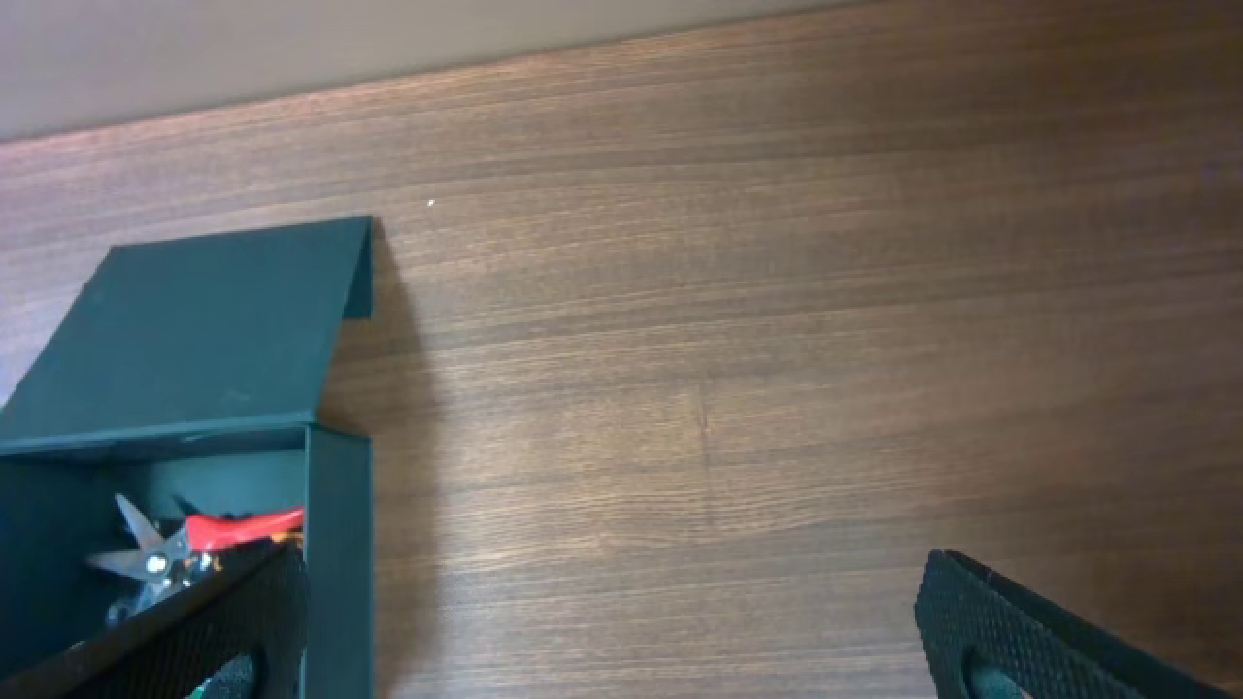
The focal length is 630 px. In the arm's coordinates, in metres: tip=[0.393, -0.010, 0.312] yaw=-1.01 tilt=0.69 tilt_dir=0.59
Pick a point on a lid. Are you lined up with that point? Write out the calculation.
Lid: pixel (187, 350)
Where the gripper would land if lowered vertically: (628, 532)
Error right in the picture ≈ -0.278 m
Error up in the picture ≈ 0.108 m
Picture right, in the arm's axes = (cos(yaw), sin(yaw)) = (cos(-1.01), sin(-1.01)) = (0.532, -0.847)
Picture up, in the arm's axes = (-sin(yaw), cos(yaw)) = (0.847, 0.532)
Move = error right * picture right + error up * picture up = -0.278 * (0.532, -0.847) + 0.108 * (0.847, 0.532) = (-0.056, 0.293) m
Target = tip + move = (0.393, -0.010) + (-0.056, 0.293) = (0.337, 0.283) m
Distance to move = sqrt((-0.056)^2 + 0.293^2) = 0.298 m
Lined up (within 0.02 m)? 0.298 >= 0.02, so no
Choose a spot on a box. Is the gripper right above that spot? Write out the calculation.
Box: pixel (158, 414)
Where the gripper would land if lowered vertically: (628, 532)
Error right in the picture ≈ -0.273 m
Error up in the picture ≈ 0.065 m
Picture right, in the arm's axes = (cos(yaw), sin(yaw)) = (cos(-1.01), sin(-1.01)) = (0.532, -0.847)
Picture up, in the arm's axes = (-sin(yaw), cos(yaw)) = (0.847, 0.532)
Move = error right * picture right + error up * picture up = -0.273 * (0.532, -0.847) + 0.065 * (0.847, 0.532) = (-0.090, 0.266) m
Target = tip + move = (0.393, -0.010) + (-0.090, 0.266) = (0.303, 0.256) m
Distance to move = sqrt((-0.090)^2 + 0.266^2) = 0.281 m
Lined up (within 0.02 m)? 0.281 >= 0.02, so no
